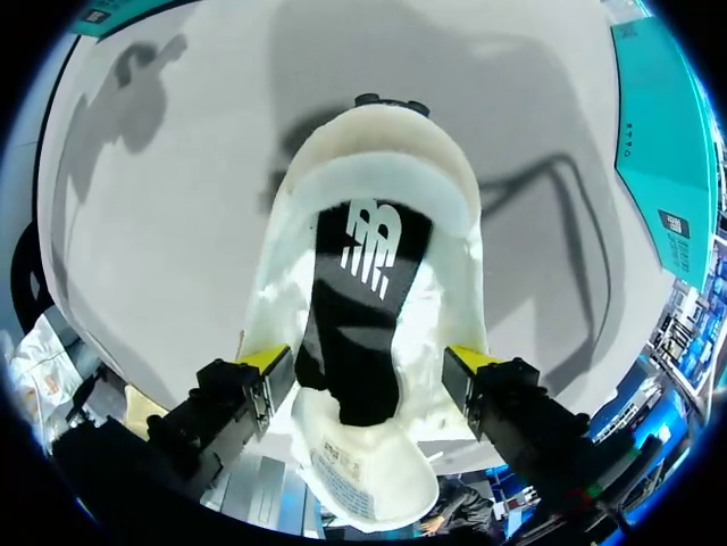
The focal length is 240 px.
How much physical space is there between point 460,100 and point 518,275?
15.1 cm

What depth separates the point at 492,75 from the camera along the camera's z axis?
0.124 metres

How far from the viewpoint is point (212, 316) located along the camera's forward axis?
0.188 metres

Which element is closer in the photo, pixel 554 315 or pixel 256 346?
pixel 256 346

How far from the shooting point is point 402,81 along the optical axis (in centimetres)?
12.9

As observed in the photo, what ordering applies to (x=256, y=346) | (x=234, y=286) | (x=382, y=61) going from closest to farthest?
1. (x=256, y=346)
2. (x=382, y=61)
3. (x=234, y=286)

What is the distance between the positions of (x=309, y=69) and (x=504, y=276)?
0.728 ft

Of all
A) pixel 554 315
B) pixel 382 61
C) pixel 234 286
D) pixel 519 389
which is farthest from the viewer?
pixel 554 315

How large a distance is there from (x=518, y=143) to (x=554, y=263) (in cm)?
11.7

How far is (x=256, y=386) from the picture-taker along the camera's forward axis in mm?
69

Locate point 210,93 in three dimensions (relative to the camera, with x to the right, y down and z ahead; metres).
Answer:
(-0.122, -0.130, 0.122)

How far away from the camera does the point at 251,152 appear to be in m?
0.143

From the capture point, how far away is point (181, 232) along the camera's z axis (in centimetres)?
15.9

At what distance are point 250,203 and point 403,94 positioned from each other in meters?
0.131

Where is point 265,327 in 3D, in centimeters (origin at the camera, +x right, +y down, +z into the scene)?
(-4.5, 2.8, 9.7)

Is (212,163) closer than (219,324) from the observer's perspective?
Yes

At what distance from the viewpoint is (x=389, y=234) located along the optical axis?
0.122m

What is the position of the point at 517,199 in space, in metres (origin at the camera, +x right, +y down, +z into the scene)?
(0.118, -0.050, 0.160)

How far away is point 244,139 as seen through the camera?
0.139 meters

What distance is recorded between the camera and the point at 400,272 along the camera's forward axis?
0.128m

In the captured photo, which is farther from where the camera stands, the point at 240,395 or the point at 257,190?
the point at 257,190

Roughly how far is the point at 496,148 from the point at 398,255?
11.5cm

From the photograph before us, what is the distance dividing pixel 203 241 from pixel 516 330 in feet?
0.984
